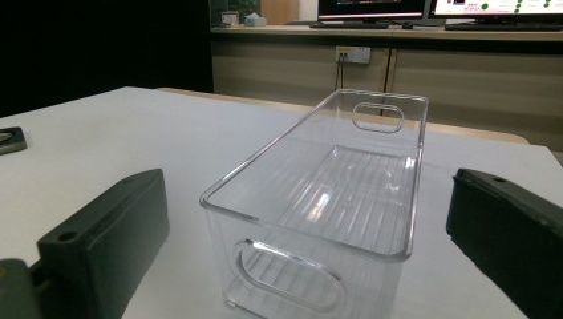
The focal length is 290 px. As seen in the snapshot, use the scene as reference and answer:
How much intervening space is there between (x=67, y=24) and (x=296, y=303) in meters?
1.303

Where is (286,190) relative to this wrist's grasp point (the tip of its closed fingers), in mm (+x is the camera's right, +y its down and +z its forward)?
(-4, 21, 134)

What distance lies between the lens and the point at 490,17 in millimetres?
1401

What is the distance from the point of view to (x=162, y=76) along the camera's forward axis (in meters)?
1.516

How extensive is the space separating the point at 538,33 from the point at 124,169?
124.1 centimetres

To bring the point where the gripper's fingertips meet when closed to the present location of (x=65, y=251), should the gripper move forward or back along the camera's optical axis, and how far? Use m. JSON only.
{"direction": "back", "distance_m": 0.061}

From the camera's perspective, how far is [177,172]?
0.319 meters

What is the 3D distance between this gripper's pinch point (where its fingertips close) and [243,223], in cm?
4.2

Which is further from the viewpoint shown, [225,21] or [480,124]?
[225,21]

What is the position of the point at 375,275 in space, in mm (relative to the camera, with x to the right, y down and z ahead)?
(38, 47, 116)

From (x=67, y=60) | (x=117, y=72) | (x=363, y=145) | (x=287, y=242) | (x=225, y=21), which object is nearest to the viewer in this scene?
(x=287, y=242)

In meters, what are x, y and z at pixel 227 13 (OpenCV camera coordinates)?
(-0.384, -1.043, 2.070)

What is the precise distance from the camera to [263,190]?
0.205m

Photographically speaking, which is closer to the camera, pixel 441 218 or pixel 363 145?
pixel 441 218

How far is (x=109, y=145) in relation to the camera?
1.269ft

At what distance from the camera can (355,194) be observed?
0.276m

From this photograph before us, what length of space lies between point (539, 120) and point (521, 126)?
0.066 metres

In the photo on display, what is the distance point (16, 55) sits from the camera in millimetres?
878

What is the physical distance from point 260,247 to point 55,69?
121.6 centimetres

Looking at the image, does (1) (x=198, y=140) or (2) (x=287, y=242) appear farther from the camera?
(1) (x=198, y=140)

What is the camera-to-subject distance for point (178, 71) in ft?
4.854

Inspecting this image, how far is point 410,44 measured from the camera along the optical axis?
4.213 ft

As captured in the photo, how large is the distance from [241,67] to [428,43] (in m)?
1.027

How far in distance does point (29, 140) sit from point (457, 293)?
52.9 cm

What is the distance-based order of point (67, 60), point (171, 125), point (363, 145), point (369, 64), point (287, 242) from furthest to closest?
point (369, 64)
point (67, 60)
point (171, 125)
point (363, 145)
point (287, 242)

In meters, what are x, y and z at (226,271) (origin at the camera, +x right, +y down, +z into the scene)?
(-0.031, 0.064, 0.162)

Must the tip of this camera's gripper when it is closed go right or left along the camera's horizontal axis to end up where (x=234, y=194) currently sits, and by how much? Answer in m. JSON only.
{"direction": "left", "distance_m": 0.036}
